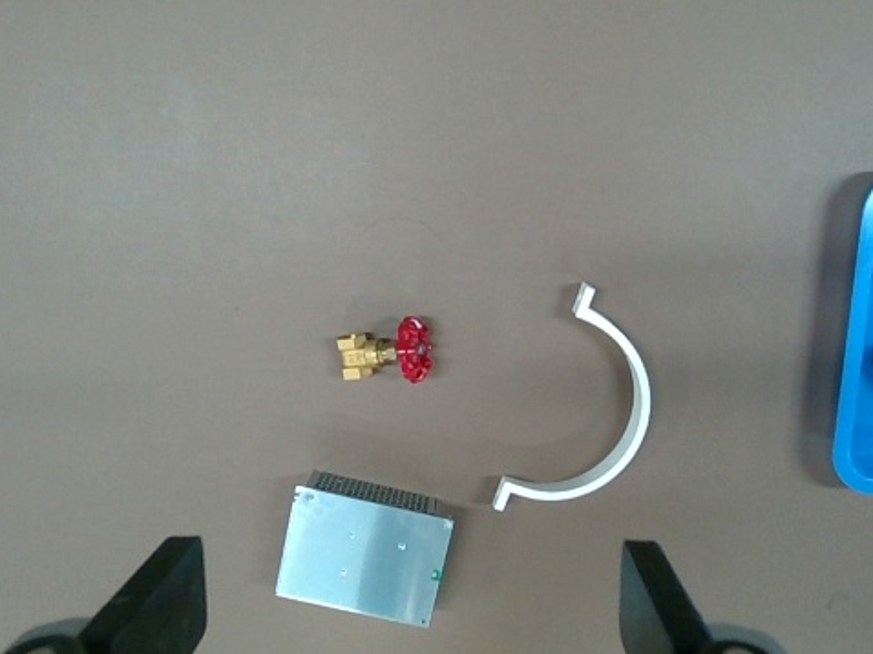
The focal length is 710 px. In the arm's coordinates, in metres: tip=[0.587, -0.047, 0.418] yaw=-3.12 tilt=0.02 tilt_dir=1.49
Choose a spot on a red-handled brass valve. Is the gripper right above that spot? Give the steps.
Red-handled brass valve: at (364, 353)
Going straight down, the gripper lands at: (446, 332)
Error right in the image ≈ -0.064 m
Error up in the image ≈ -0.013 m
Image right, in the arm's axes = (cos(yaw), sin(yaw)) = (cos(-3.12), sin(-3.12)) = (-1.000, -0.022)
Image up, in the arm's axes = (-sin(yaw), cos(yaw)) = (0.022, -1.000)
Move = error right * image right + error up * image up = -0.064 * (-1.000, -0.022) + (-0.013) * (0.022, -1.000) = (0.064, 0.014) m
Target = tip + move = (0.587, -0.047) + (0.064, 0.014) = (0.651, -0.033) m
Length of the move = sqrt(0.064^2 + 0.014^2) = 0.066 m
Lined up (within 0.02 m)? 0.066 >= 0.02, so no
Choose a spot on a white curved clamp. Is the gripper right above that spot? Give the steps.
White curved clamp: at (610, 466)
Going straight down, the gripper lands at: (446, 332)
Error right in the image ≈ 0.133 m
Error up in the image ≈ -0.110 m
Image right, in the arm's axes = (cos(yaw), sin(yaw)) = (cos(-3.12), sin(-3.12)) = (-1.000, -0.022)
Image up, in the arm's axes = (-sin(yaw), cos(yaw)) = (0.022, -1.000)
Move = error right * image right + error up * image up = 0.133 * (-1.000, -0.022) + (-0.110) * (0.022, -1.000) = (-0.135, 0.107) m
Target = tip + move = (0.587, -0.047) + (-0.135, 0.107) = (0.452, 0.060) m
Length of the move = sqrt((-0.135)^2 + 0.107^2) = 0.172 m
Lined up (within 0.02 m)? 0.172 >= 0.02, so no
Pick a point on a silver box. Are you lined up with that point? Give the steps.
Silver box: at (368, 545)
Going straight down, the gripper lands at: (446, 332)
Error right in the image ≈ -0.065 m
Error up in the image ≈ -0.168 m
Image right, in the arm's axes = (cos(yaw), sin(yaw)) = (cos(-3.12), sin(-3.12)) = (-1.000, -0.022)
Image up, in the arm's axes = (-sin(yaw), cos(yaw)) = (0.022, -1.000)
Move = error right * image right + error up * image up = -0.065 * (-1.000, -0.022) + (-0.168) * (0.022, -1.000) = (0.061, 0.169) m
Target = tip + move = (0.587, -0.047) + (0.061, 0.169) = (0.648, 0.122) m
Length of the move = sqrt(0.061^2 + 0.169^2) = 0.180 m
Lined up (within 0.02 m)? 0.180 >= 0.02, so no
